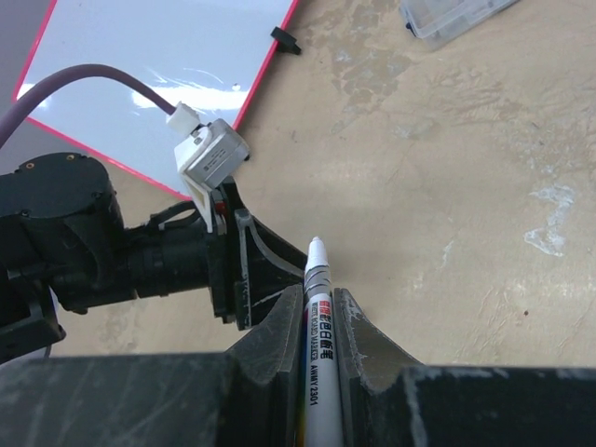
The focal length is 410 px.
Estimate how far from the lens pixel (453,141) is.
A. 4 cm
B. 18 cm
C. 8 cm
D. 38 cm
D
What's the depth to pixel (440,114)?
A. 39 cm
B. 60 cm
A
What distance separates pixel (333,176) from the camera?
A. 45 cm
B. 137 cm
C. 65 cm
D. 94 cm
A
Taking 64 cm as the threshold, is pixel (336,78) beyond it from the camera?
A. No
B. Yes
A
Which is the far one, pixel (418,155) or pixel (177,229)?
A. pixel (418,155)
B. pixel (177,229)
A
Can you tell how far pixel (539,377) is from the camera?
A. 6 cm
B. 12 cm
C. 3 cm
C
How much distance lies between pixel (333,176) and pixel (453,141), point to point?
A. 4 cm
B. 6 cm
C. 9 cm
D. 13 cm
D
